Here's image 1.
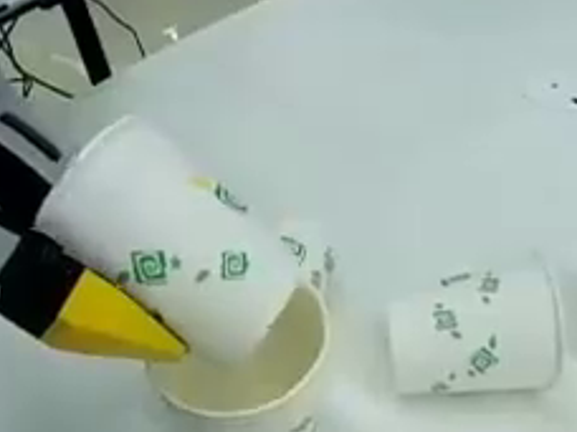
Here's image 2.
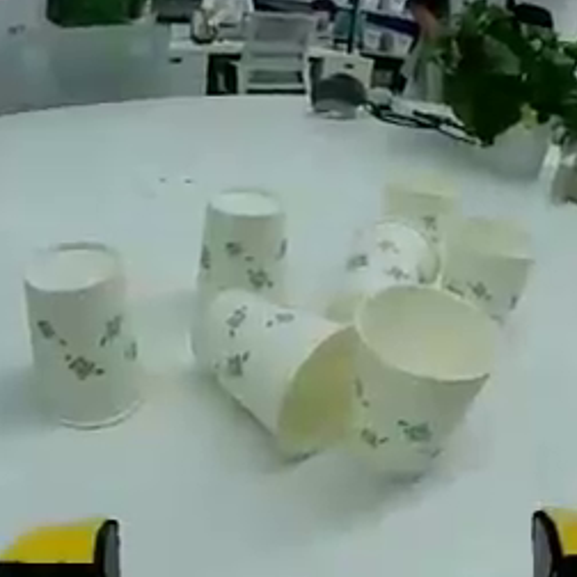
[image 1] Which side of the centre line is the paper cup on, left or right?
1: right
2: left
2
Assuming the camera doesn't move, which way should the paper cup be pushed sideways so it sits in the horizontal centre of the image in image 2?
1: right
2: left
2
